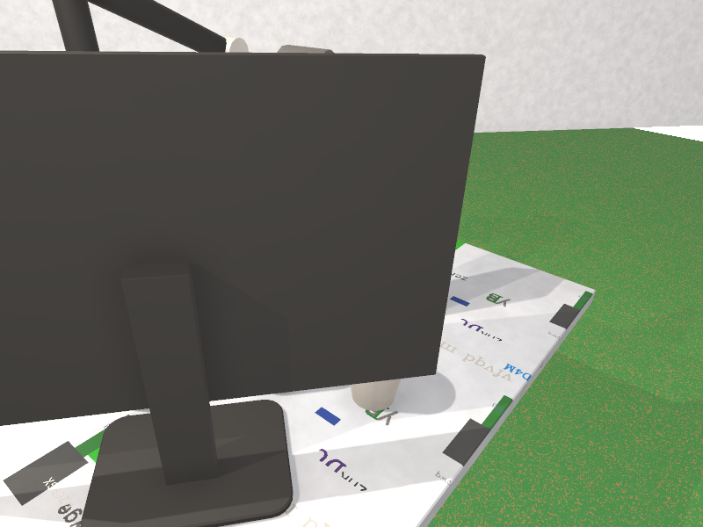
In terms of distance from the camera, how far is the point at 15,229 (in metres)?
0.43

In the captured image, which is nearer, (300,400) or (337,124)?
(337,124)

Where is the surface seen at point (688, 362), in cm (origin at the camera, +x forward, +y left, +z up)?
(176.7, -114.6, -33.6)

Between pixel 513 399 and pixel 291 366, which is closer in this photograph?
pixel 291 366

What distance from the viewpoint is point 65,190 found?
0.42 meters

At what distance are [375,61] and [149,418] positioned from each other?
0.51m

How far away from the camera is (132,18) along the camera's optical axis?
970 mm

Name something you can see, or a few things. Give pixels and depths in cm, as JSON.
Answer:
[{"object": "monitor", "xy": [220, 253], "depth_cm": 47.7}]

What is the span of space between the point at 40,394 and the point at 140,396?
9.2 cm

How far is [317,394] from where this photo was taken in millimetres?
720

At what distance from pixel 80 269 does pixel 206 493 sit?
0.28 m

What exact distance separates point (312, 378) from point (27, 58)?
1.282ft

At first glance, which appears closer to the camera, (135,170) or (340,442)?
(135,170)

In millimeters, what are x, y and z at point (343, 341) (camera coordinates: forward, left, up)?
(559, 9, -84)

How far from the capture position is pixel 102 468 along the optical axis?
0.59 metres

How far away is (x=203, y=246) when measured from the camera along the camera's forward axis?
1.542 feet

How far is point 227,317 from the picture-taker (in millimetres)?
514

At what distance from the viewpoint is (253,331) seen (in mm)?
529
